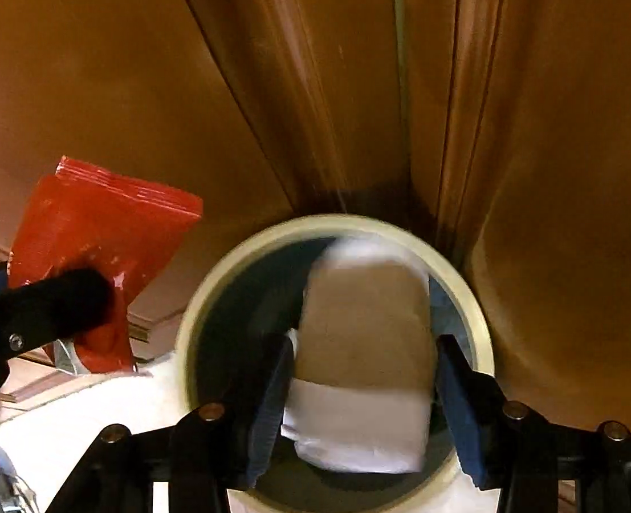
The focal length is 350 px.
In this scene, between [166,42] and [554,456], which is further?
[166,42]

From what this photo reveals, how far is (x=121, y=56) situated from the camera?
0.15m

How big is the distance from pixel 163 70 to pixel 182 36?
25 mm

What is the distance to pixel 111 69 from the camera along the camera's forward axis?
0.16m

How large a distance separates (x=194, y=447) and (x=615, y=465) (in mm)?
90

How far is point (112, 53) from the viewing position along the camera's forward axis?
15.0 centimetres

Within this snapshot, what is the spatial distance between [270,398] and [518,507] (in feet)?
0.23

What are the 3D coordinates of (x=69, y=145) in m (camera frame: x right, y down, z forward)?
(-0.169, -0.074, 0.188)

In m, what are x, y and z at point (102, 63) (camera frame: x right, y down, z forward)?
(-0.126, -0.108, 0.152)

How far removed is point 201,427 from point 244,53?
0.647 ft

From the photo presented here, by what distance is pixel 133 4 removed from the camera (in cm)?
13.0

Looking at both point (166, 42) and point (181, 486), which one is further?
point (166, 42)

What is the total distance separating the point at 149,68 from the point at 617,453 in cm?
25.6

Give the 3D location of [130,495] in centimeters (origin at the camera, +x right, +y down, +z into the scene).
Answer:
(-4.0, 4.8, 5.3)

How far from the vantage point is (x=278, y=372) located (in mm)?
105

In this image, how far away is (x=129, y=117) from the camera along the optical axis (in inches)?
7.65

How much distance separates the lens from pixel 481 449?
64 mm

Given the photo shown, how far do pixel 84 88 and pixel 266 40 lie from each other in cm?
11.5

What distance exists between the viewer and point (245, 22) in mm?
166

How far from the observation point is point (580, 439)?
5.6 cm
